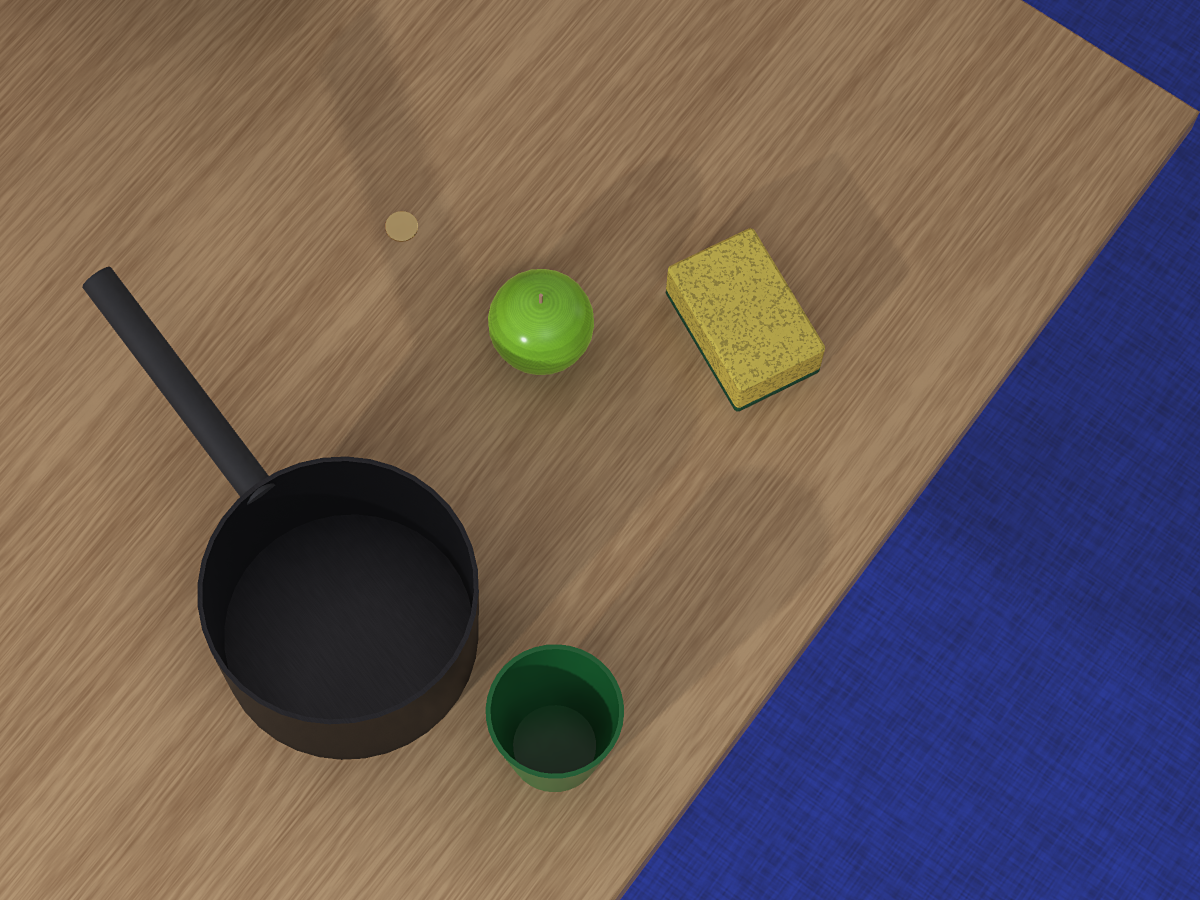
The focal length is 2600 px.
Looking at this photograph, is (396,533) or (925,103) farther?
(925,103)

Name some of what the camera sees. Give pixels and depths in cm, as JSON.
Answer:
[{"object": "sponge", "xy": [744, 319], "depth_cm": 170.2}, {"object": "pot", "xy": [321, 578], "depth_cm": 167.1}]

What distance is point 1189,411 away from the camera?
2560 mm

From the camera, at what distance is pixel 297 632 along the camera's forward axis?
1.657m

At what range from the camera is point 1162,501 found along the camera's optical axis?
8.288 feet

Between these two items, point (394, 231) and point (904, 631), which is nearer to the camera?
point (394, 231)

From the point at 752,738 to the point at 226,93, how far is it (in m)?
0.911

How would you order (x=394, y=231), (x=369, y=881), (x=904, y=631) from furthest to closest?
(x=904, y=631) > (x=394, y=231) > (x=369, y=881)

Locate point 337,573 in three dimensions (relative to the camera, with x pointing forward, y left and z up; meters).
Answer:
(1.672, 0.169, -0.079)

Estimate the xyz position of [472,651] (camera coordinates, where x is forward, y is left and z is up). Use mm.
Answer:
(1618, 79, -125)

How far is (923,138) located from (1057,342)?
0.828 meters

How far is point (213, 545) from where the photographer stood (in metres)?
1.584

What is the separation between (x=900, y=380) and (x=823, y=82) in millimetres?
228

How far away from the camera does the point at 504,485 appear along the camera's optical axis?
1700 mm

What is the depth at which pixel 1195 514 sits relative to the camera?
2522mm

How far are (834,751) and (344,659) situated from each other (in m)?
0.880

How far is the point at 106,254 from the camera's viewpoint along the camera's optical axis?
5.755ft

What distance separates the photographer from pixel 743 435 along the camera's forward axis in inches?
67.54
